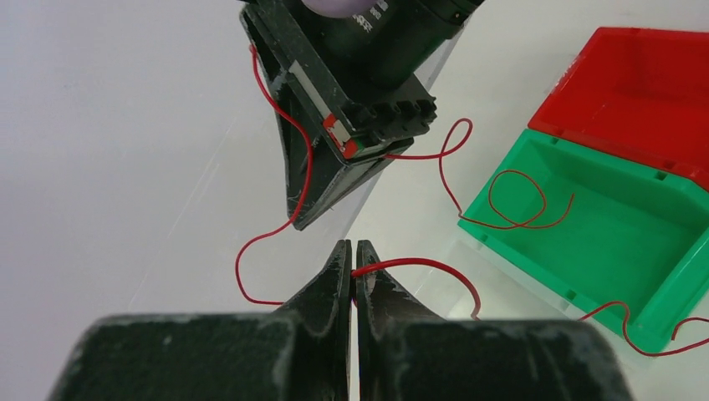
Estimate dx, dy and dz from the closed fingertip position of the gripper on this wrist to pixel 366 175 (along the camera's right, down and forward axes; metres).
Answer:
(0.005, -0.033, 0.048)

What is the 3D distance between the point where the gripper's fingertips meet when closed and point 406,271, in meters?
0.35

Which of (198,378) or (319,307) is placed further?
(319,307)

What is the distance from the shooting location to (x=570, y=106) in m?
0.37

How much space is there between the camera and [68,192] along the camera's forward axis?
0.39 m

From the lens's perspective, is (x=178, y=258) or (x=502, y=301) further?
(x=178, y=258)

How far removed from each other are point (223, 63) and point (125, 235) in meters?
0.24

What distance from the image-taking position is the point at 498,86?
0.51 meters

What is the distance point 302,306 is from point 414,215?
17.45 inches

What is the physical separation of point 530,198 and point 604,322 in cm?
16.5

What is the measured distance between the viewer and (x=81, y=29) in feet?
1.16

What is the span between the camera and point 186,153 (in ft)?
1.46

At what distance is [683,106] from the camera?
13.61 inches

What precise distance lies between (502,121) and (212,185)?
0.39 metres

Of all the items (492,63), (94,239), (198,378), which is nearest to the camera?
(198,378)

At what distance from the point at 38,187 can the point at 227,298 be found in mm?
268

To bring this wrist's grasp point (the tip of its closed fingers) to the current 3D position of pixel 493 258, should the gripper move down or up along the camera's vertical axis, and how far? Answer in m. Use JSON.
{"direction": "down", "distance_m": 0.034}

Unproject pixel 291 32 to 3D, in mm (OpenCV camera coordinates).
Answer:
(-29, -71, 150)

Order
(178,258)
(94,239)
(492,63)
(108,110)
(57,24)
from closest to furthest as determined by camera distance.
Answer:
(57,24) < (108,110) < (94,239) < (178,258) < (492,63)

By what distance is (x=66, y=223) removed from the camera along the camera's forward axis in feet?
1.29

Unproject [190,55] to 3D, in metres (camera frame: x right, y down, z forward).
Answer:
(-0.196, -0.169, 0.413)

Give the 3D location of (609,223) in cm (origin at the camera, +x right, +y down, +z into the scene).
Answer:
(24.2, 2.1, 34.8)

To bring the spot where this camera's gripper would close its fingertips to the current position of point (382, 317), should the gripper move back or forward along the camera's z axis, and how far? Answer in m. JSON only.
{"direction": "back", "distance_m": 0.076}

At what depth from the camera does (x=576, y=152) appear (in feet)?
1.05

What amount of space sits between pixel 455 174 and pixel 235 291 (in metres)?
0.37

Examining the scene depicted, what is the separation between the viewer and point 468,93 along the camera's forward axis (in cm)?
53.7

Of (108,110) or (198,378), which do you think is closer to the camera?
(198,378)
